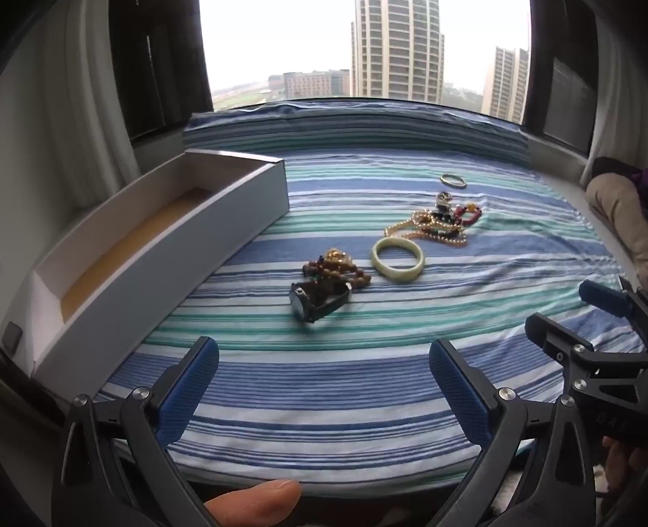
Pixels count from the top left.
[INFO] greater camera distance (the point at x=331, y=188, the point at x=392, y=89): The point at x=392, y=89.
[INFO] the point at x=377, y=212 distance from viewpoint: 42.8 cm.
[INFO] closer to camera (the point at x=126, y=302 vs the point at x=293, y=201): The point at x=126, y=302.
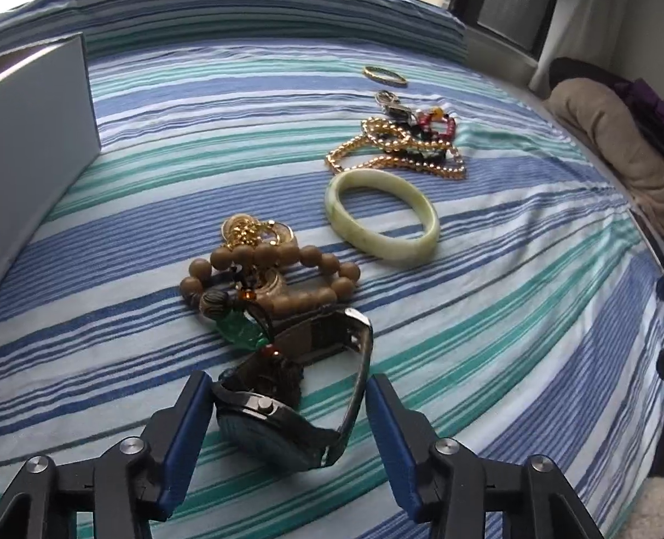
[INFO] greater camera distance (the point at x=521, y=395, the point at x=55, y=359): The point at x=521, y=395.
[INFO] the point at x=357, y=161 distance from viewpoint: 25.5 cm.
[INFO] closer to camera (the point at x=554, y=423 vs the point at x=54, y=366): The point at x=54, y=366.
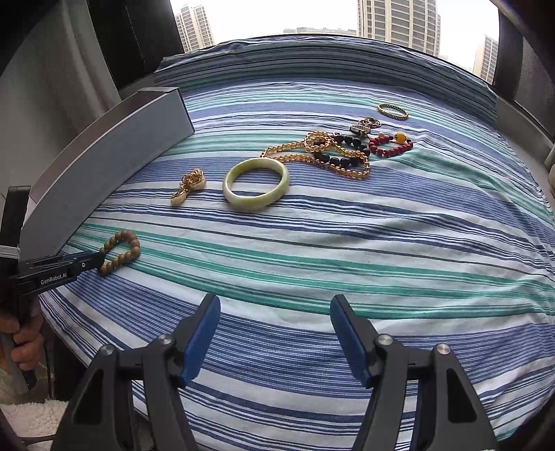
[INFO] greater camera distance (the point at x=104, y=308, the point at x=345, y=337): The point at x=104, y=308.
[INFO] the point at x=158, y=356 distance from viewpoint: 6.3 cm.
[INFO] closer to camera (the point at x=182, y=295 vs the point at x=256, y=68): The point at x=182, y=295.
